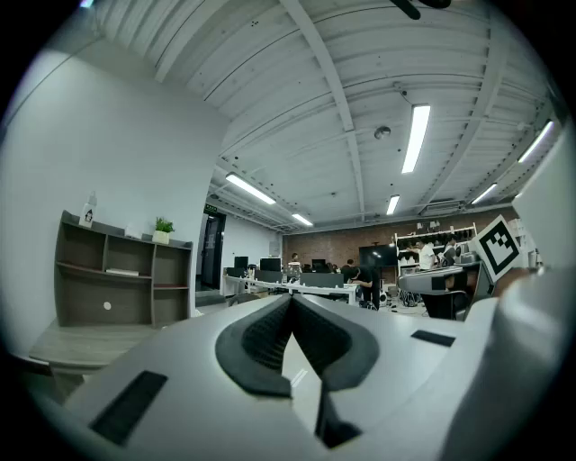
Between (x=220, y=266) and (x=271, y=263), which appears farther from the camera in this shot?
(x=220, y=266)

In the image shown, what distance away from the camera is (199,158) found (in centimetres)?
102.3

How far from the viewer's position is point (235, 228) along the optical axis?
4.272 meters

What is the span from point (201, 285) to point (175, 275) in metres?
3.371

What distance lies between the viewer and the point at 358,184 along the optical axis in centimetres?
245.4

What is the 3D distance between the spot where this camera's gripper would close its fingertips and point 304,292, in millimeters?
2444

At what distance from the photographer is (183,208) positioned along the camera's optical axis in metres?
0.897

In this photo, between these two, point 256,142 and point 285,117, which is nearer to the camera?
point 285,117

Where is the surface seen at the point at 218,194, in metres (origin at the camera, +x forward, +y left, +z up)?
(2.786, 1.559, 0.795)

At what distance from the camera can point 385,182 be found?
2524mm

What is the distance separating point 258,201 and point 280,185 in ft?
3.219

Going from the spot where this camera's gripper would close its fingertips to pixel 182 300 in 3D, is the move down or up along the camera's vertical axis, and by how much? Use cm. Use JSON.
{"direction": "down", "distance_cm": 46.5}

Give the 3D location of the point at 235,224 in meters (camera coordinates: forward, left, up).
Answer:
(4.290, 1.733, 0.190)

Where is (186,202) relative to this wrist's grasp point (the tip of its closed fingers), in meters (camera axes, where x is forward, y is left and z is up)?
(0.815, 0.817, 0.280)

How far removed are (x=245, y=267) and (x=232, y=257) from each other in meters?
0.897

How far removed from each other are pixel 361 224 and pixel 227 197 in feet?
14.734

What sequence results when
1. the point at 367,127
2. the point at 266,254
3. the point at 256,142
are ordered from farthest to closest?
the point at 266,254 → the point at 256,142 → the point at 367,127

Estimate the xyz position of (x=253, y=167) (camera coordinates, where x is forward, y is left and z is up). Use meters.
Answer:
(2.312, 0.634, 1.146)

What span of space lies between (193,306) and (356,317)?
1226mm

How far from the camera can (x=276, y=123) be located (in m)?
1.468

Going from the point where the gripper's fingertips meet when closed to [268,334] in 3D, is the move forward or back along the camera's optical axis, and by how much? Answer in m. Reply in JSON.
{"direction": "back", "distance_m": 0.035}

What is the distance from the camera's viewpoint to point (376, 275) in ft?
7.851

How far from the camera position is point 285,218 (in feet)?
15.977

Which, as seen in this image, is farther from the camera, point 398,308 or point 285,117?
point 398,308

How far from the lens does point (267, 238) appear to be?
5.402 m

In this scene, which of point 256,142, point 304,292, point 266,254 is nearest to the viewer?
point 256,142

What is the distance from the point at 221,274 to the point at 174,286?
321.5 cm
